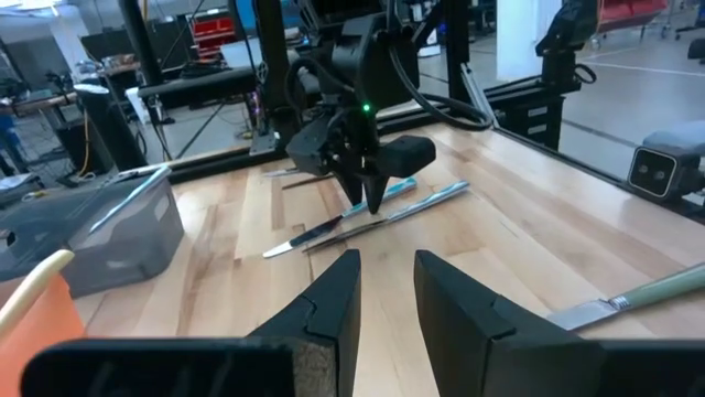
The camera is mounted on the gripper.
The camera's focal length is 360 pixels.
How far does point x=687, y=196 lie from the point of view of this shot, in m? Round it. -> The depth is 0.36 meters.
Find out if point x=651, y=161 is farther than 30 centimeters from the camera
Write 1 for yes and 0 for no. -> 1
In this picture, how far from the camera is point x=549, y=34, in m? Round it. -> That's 0.77 meters.
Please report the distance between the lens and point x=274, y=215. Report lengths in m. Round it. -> Estimated at 0.50 meters.
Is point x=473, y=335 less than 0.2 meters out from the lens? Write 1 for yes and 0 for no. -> 1
